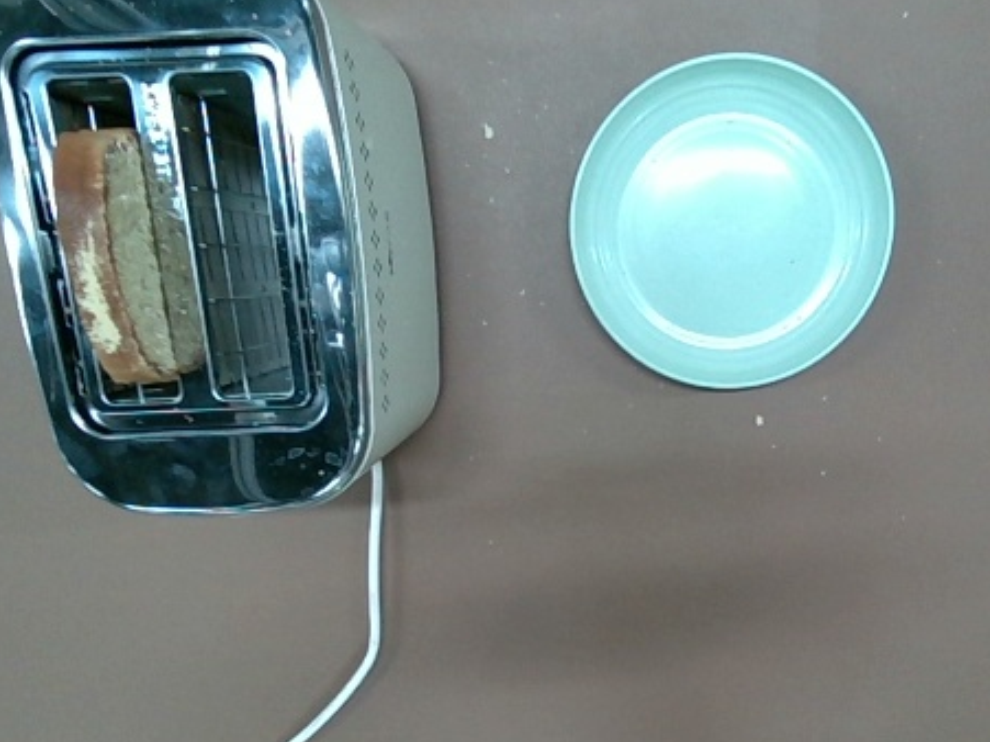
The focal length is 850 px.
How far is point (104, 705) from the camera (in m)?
0.626
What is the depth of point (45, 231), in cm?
36.9
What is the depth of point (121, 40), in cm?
34.8
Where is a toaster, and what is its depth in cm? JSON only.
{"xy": [275, 124], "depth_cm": 35.8}
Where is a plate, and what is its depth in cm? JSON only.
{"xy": [734, 189], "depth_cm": 53.0}
